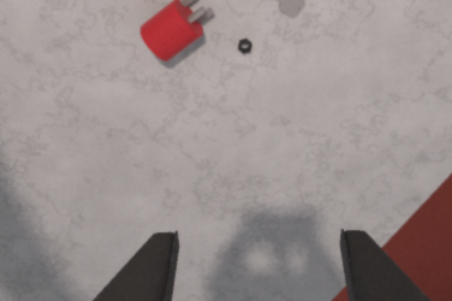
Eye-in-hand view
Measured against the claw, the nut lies left.
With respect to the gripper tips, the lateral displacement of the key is 2.9 centimeters to the right.
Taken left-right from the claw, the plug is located 7.4 centimeters to the left.
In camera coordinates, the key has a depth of 54.6 centimeters.
